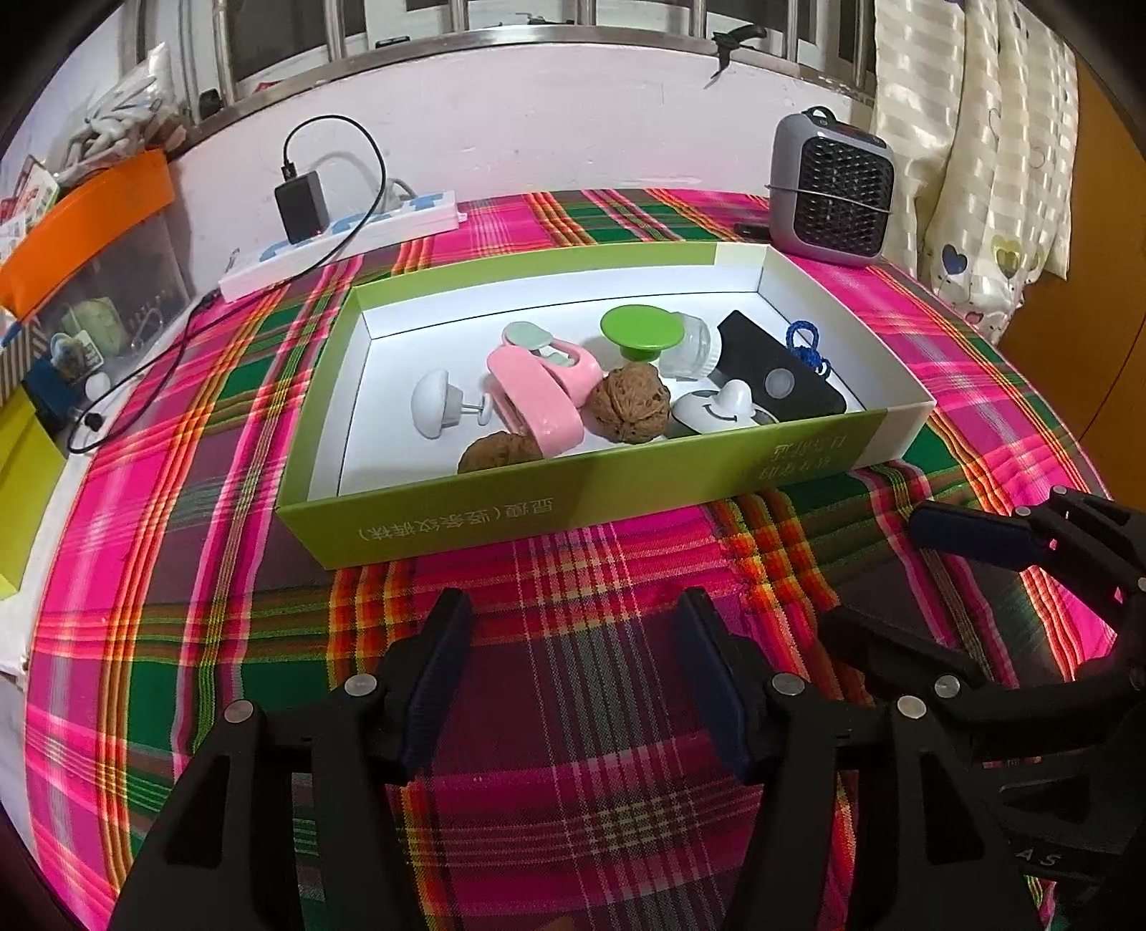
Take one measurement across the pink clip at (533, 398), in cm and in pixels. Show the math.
Physical size ≈ 2.3 cm
Edge pixels: (505, 422), (556, 381)
Apparent size = √((556 − 505)² + (422 − 381)²) = 65 px
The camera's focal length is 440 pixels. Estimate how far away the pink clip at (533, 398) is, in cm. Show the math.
Depth = focal length × physical size / apparent size = 440 × 2.3 / 65 = 15.6 cm
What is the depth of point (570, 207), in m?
0.383
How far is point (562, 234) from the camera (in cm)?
32.4
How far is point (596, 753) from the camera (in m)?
0.099
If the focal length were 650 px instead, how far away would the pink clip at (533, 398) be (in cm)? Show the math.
Depth = focal length × physical size / apparent size = 650 × 2.3 / 65 = 23.0 cm
